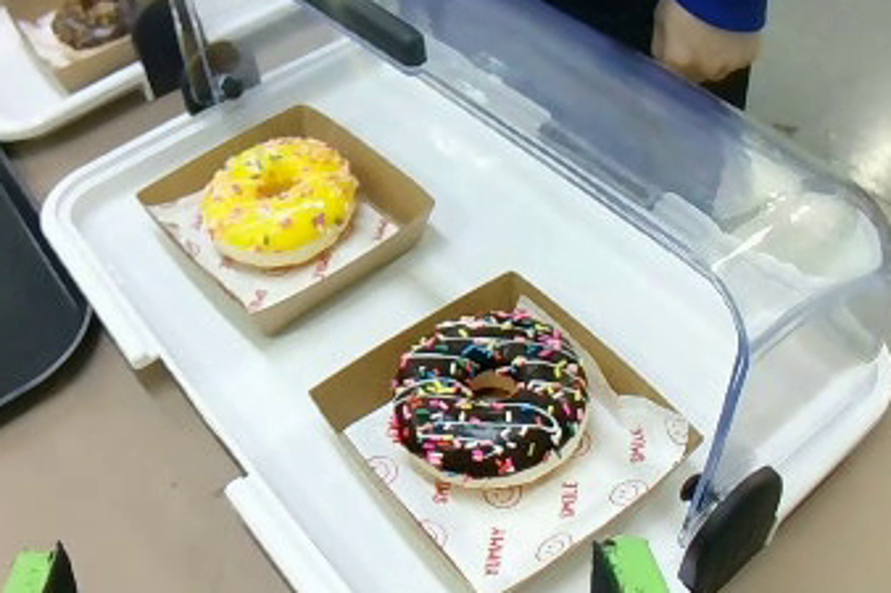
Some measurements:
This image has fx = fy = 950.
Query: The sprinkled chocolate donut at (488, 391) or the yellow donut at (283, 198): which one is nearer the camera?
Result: sprinkled chocolate donut
